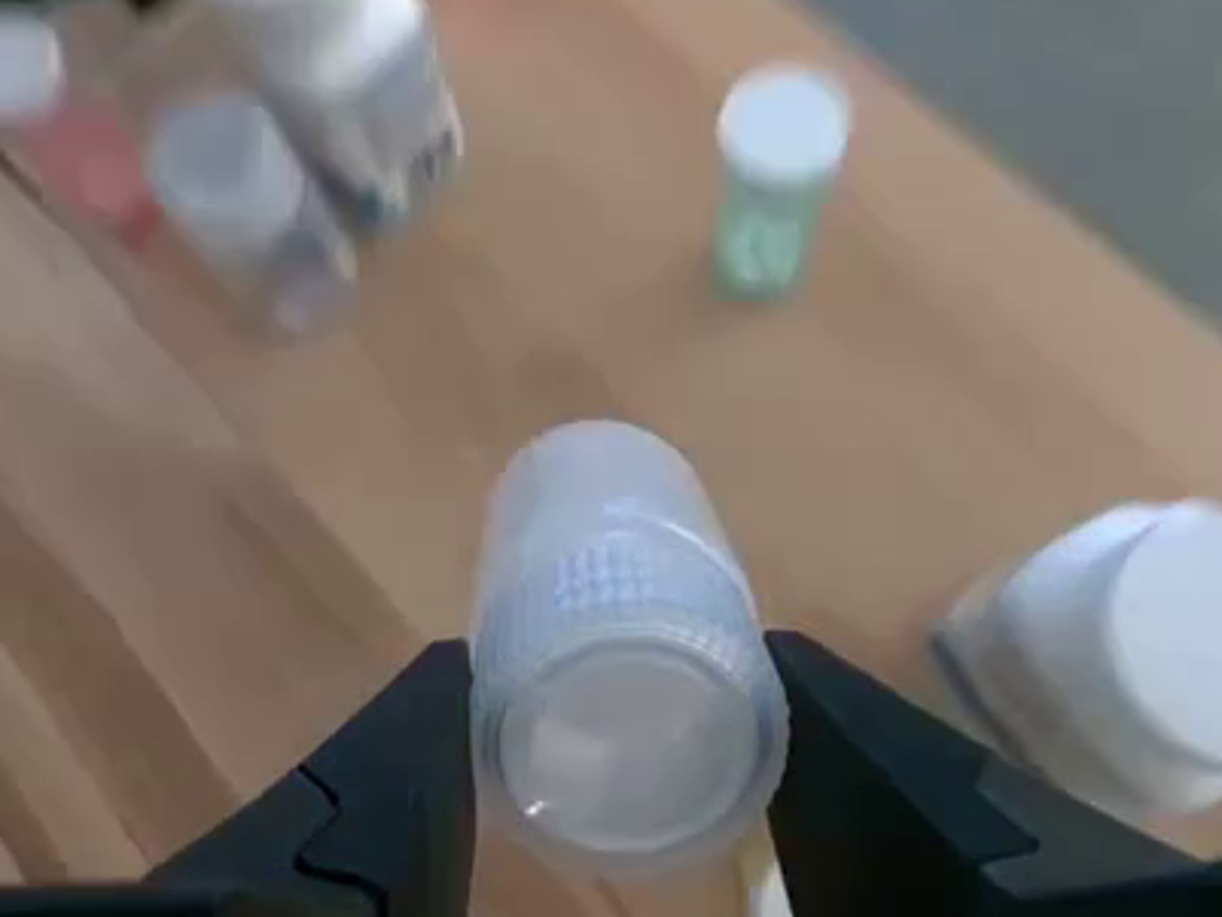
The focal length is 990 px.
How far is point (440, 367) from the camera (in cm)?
26.6
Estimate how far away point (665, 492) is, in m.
0.12
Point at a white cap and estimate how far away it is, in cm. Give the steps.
Position in the image: (787, 108)
Edge pixels: (717, 124), (848, 124)
Span in the image = 848 − 717 = 131 px
Physical span ≈ 2.6 cm
Distance from the camera = focal length × physical span / span in the image = 990 × 2.6 / 131 = 19.6 cm
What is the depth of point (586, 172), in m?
0.28
